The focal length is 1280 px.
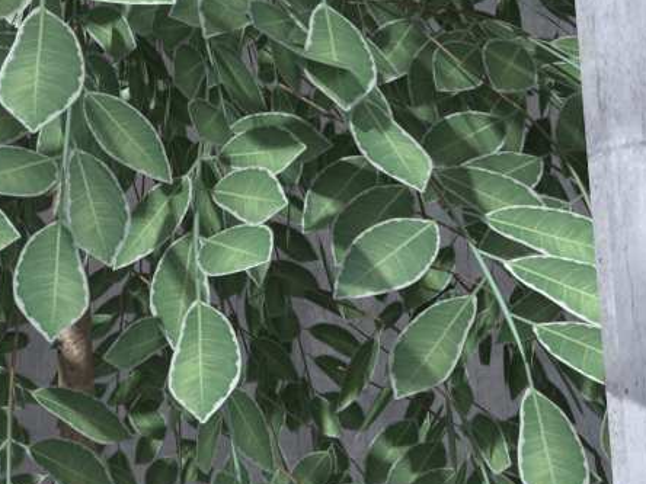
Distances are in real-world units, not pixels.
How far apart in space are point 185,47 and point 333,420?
50 centimetres

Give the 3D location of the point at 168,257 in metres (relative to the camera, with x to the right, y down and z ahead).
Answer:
(-0.08, 0.01, 0.68)

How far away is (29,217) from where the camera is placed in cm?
124

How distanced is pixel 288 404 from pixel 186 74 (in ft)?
1.88

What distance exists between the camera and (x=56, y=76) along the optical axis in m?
0.60

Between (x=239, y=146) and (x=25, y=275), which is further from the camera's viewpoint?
(x=239, y=146)

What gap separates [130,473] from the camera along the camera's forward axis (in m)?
1.32

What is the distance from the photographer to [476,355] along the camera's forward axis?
13.3ft

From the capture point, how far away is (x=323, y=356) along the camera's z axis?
1.30 metres

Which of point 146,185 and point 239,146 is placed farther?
point 146,185

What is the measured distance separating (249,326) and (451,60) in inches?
20.3

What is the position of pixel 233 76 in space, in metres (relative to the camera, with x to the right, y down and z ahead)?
(-0.06, -0.10, 0.81)

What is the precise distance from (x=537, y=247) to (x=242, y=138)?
6.4 inches

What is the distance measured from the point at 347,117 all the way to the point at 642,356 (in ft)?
0.61

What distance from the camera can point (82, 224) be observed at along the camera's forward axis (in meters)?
0.66

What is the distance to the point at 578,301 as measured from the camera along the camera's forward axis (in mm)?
649

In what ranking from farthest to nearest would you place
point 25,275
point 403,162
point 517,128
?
point 517,128
point 403,162
point 25,275

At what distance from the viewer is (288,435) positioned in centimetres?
415

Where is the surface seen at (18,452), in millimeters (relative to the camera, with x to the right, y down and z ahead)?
(-175, 120, 713)

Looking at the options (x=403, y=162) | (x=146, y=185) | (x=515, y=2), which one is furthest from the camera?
(x=146, y=185)

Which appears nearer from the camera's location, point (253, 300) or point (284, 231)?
point (253, 300)

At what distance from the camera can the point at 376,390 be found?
4.11 meters

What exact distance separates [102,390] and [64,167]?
0.72 m
